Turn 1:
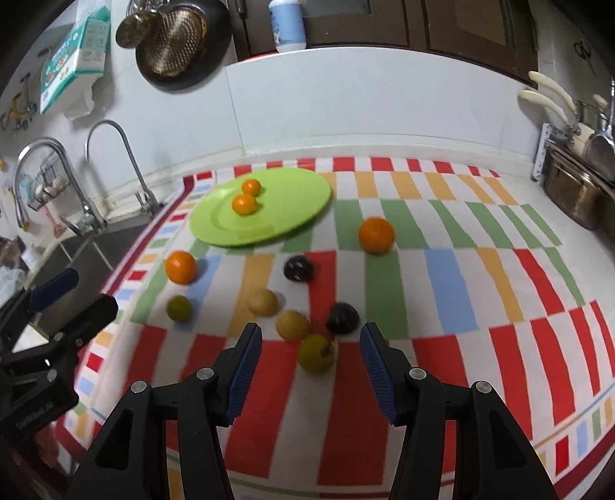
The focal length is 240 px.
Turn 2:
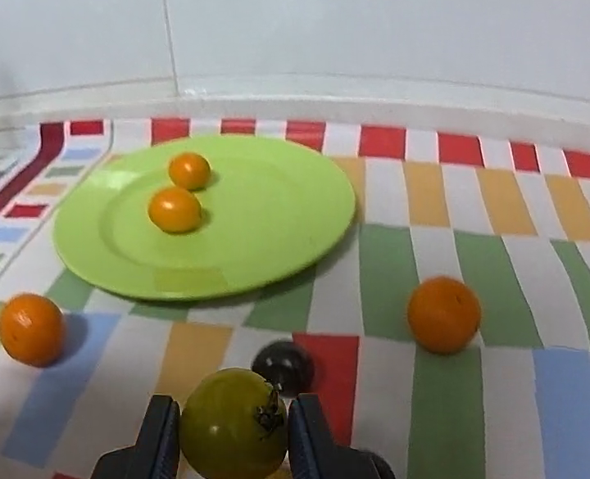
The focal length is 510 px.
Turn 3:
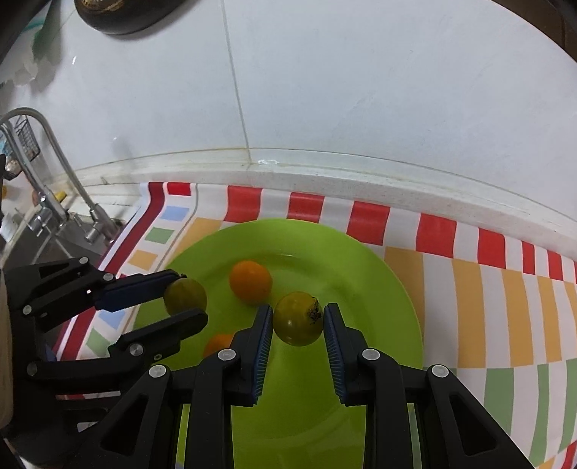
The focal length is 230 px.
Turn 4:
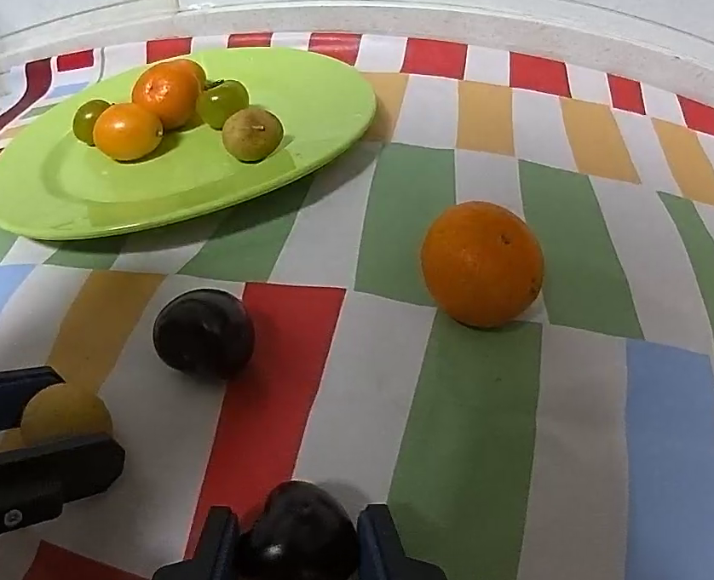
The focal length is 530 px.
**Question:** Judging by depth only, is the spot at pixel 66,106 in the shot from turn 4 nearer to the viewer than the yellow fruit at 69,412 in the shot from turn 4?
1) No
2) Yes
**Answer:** 1

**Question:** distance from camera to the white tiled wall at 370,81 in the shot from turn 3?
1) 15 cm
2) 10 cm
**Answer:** 1

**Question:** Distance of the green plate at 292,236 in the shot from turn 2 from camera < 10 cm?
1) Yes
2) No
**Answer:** 2

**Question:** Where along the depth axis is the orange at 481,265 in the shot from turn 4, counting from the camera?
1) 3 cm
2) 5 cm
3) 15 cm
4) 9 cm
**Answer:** 3

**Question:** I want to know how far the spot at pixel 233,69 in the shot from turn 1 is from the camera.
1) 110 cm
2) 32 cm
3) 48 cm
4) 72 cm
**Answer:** 2

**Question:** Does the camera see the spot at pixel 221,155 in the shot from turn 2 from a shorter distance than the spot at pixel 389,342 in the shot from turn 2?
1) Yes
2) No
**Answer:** 2

